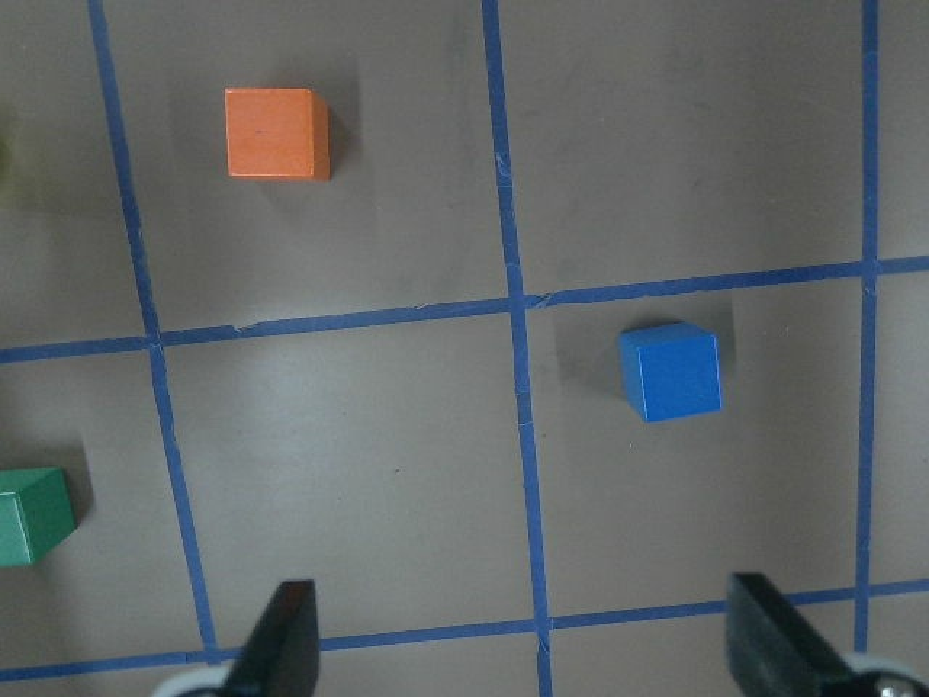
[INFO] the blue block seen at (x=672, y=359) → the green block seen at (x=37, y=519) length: 0.42 metres
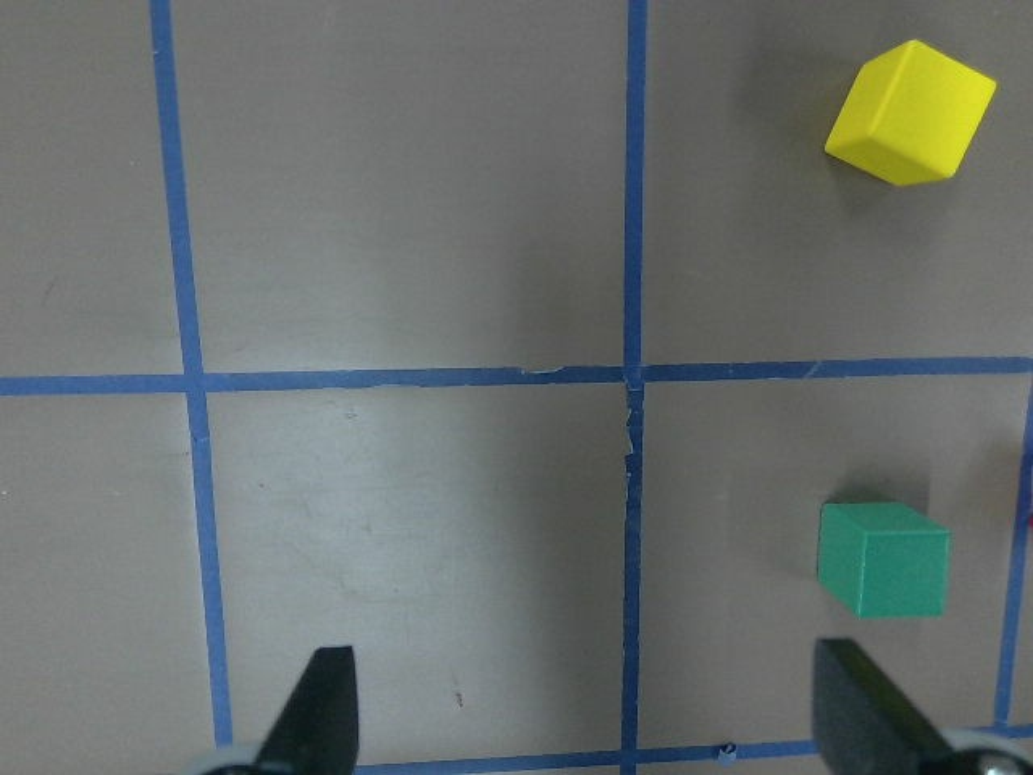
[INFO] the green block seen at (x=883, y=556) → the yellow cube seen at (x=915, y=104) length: 0.23 metres
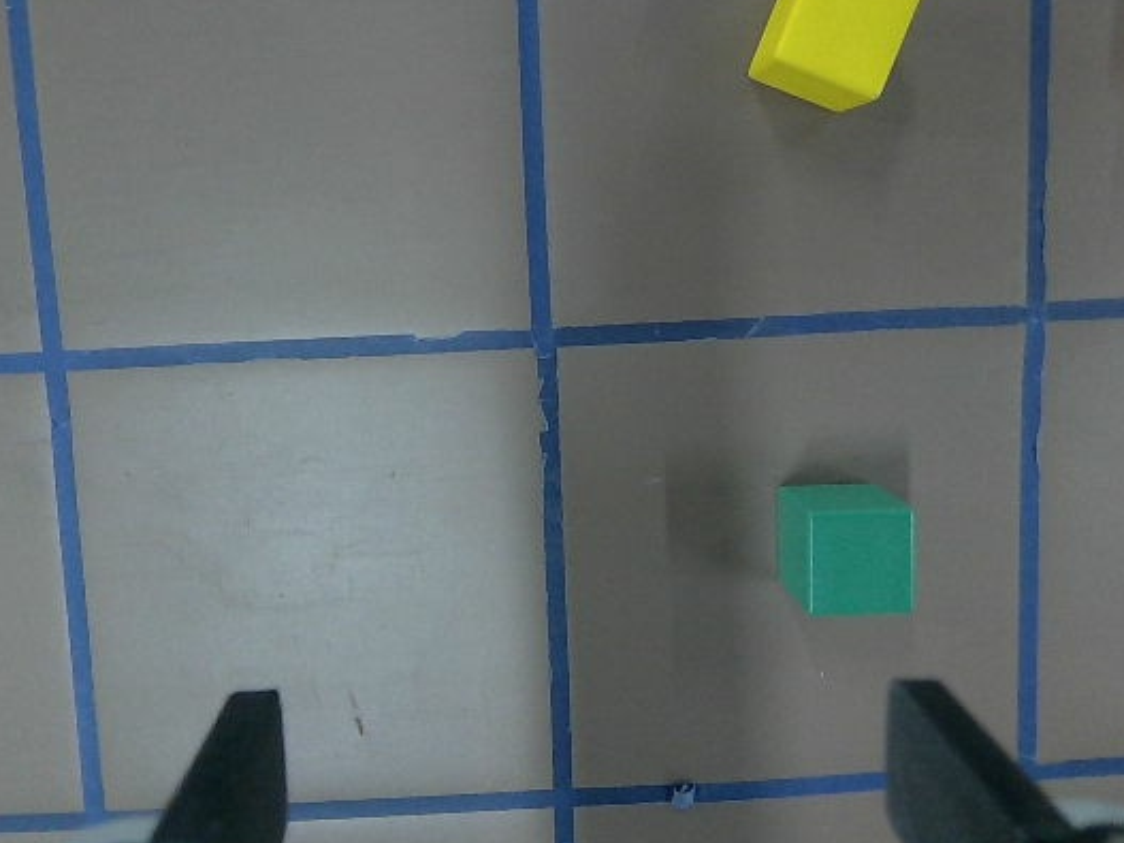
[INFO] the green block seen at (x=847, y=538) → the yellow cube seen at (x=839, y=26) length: 0.23 metres
